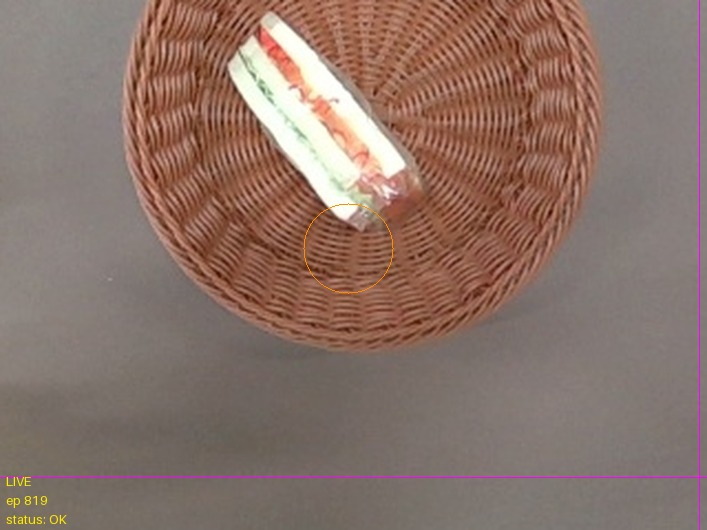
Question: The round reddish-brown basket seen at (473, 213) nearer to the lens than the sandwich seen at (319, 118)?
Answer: no

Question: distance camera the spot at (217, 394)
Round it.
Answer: 63 centimetres

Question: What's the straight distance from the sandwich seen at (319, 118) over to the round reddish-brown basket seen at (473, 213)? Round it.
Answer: 15 centimetres

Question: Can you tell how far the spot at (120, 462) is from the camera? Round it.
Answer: 65 centimetres

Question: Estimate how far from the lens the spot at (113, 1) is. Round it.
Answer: 57 centimetres

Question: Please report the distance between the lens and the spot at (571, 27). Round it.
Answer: 51 centimetres

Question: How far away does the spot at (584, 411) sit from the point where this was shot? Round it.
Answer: 64 centimetres

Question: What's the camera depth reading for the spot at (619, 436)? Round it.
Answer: 65 centimetres

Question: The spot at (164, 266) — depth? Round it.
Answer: 61 centimetres

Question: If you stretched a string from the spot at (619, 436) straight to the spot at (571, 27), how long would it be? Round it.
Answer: 31 centimetres

